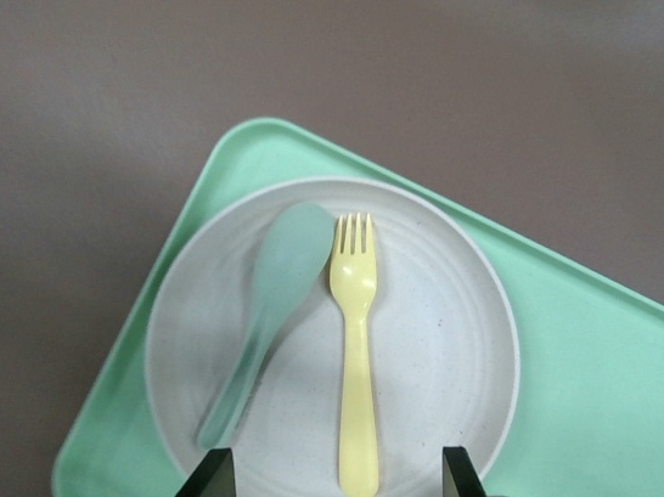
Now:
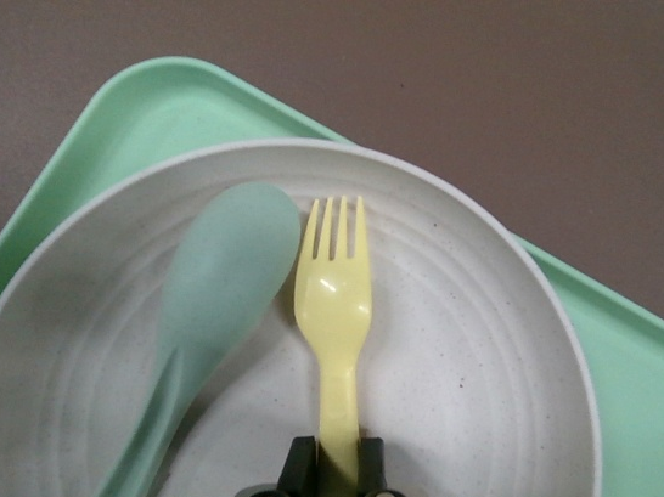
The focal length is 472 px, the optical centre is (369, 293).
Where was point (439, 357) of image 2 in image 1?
[427, 307]
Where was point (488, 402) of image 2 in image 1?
[457, 335]
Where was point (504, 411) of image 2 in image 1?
[467, 341]
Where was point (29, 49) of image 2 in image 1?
[171, 113]
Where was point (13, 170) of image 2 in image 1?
[165, 191]
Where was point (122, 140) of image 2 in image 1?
[230, 171]
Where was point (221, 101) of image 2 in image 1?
[290, 144]
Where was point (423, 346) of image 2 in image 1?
[417, 300]
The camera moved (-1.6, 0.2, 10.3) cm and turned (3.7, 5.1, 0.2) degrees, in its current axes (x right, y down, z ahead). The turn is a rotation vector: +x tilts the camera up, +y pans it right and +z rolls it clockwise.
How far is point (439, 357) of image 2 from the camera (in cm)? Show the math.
Same point in image 1: (427, 307)
Lens distortion: small
Without the rotation = (427, 307) rotated by (-3.7, -5.1, -0.2) degrees = (385, 337)
Disparity in x = 385 − 439 = -54 px
Pixels from centre = 385 − 369 = 16 px
Depth = (focal length × move right − pixels from centre × move ahead) / disparity = (472 × (-1.6) − 16 × 10.3) / (-54) = (-755.2 − 164.8) / (-54) = -920 / (-54) = 17.0 cm
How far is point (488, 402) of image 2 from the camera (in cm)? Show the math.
Same point in image 1: (457, 335)
Lens distortion: small
Without the rotation = (457, 335) rotated by (-3.7, -5.1, -0.2) degrees = (415, 365)
Disparity in x = 415 − 488 = -73 px
Pixels from centre = 415 − 369 = 46 px
Depth = (focal length × move right − pixels from centre × move ahead) / disparity = (472 × (-1.6) − 46 × 10.3) / (-73) = (-755.2 − 473.8) / (-73) = -1229 / (-73) = 16.8 cm
